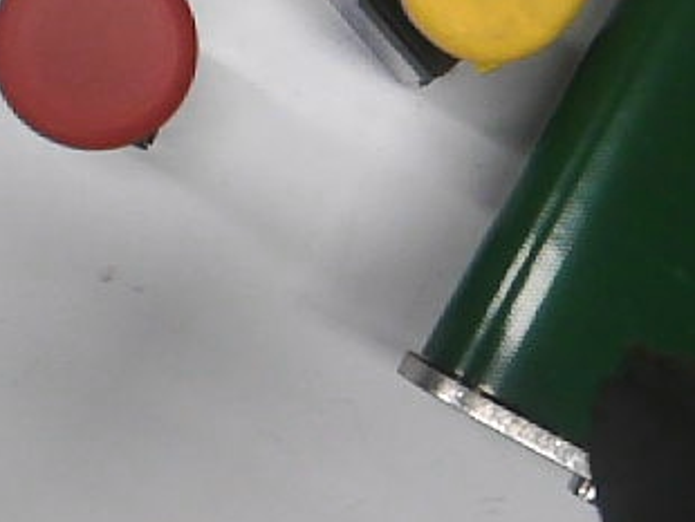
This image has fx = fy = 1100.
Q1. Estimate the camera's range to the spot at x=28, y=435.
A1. Its depth is about 27.8 centimeters.

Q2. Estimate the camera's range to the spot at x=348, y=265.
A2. Its depth is about 28.8 centimeters.

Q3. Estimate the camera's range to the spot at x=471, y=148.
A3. Its depth is about 29.0 centimeters.

